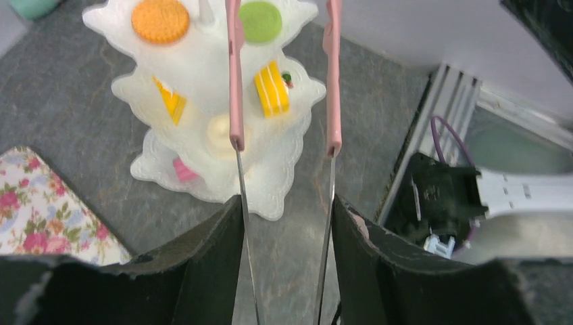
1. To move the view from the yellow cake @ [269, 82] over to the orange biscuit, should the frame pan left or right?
Left.
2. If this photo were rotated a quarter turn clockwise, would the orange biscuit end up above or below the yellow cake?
Above.
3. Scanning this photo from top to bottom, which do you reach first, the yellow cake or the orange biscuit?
The orange biscuit.
